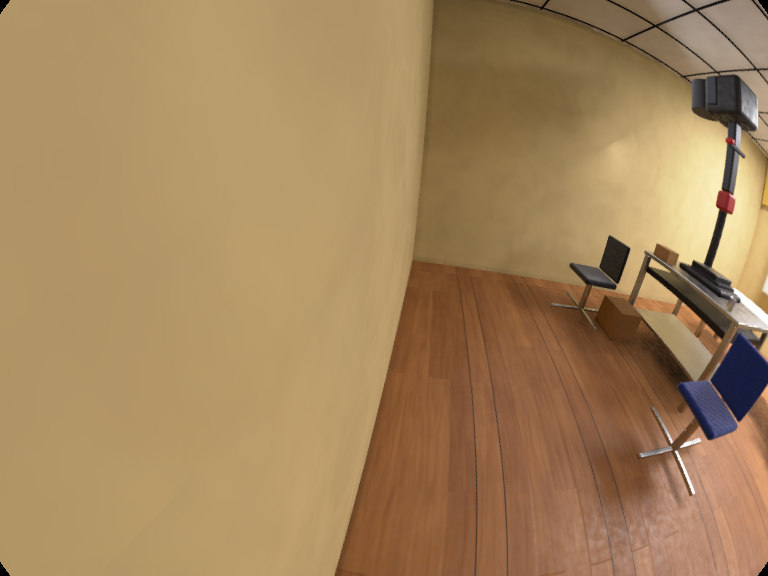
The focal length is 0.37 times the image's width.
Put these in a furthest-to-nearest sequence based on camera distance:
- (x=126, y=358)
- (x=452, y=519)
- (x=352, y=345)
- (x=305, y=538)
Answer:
1. (x=452, y=519)
2. (x=352, y=345)
3. (x=305, y=538)
4. (x=126, y=358)

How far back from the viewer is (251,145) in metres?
0.16

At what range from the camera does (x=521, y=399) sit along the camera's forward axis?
153.7 cm

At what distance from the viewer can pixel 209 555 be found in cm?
11.8

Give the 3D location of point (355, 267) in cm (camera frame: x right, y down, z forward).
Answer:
(-5.2, -3.8, 52.0)

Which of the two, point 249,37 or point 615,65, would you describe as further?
point 615,65

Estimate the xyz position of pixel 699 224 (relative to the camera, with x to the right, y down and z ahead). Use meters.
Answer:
(4.703, -0.947, 2.255)

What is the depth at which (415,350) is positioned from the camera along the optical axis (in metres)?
1.94

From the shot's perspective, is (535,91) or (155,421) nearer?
(155,421)

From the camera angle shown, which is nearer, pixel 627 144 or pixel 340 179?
pixel 340 179

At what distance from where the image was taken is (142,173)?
0.276ft

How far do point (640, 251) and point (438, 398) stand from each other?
11.657ft

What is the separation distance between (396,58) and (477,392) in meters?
1.70

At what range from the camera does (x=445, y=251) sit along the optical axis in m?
3.29

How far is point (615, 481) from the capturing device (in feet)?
3.01

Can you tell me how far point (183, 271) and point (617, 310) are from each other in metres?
2.98

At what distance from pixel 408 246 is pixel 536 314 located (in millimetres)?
1419

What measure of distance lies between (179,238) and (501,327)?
241.3 cm

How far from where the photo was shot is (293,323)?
0.911ft

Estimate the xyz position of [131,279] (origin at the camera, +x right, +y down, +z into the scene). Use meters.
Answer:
(-0.110, -0.004, 0.089)

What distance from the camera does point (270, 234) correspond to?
0.688ft

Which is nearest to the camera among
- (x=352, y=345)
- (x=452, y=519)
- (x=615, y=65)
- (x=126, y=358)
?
(x=126, y=358)

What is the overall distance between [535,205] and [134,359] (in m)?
3.44
